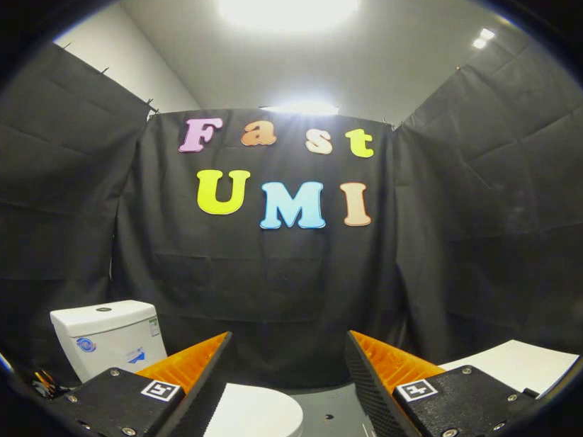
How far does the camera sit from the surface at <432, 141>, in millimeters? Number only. 1049
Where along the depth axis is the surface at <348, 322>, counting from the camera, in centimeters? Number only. 104.2
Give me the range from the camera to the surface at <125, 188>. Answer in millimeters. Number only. 1215
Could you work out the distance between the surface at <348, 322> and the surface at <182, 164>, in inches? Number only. 56.9
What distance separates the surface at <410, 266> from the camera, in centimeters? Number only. 100.0
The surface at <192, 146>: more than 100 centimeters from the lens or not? yes
